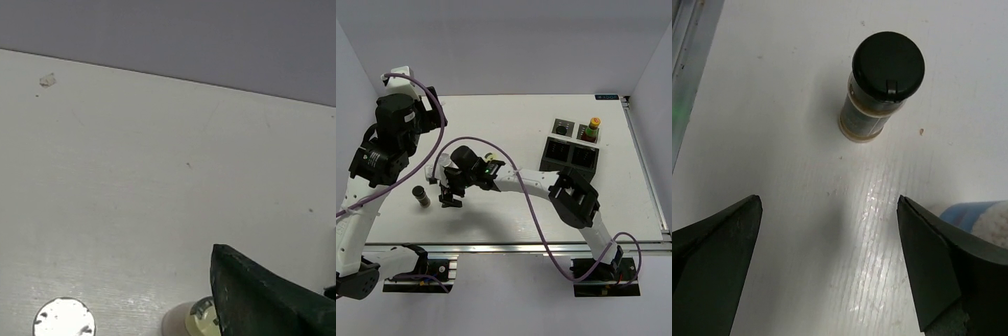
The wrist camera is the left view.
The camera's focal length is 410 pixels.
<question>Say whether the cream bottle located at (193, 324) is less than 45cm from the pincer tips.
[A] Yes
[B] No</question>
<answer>A</answer>
